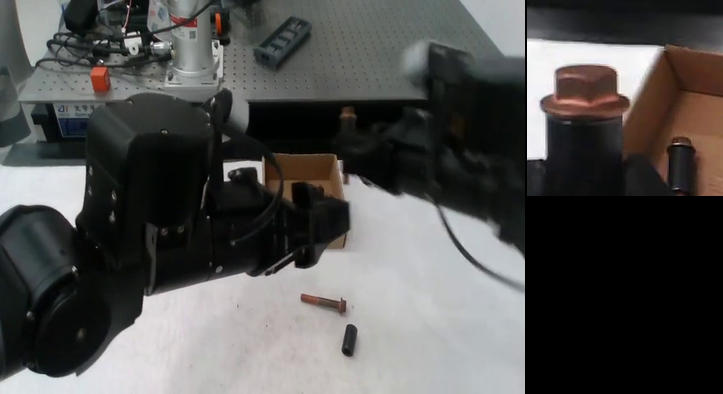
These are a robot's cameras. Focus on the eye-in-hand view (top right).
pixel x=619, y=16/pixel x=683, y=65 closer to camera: pixel x=683, y=65
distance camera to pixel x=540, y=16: 68.1 cm
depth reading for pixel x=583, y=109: 10.6 cm
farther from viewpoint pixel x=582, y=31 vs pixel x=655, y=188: pixel x=582, y=31
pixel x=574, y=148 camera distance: 10.7 cm
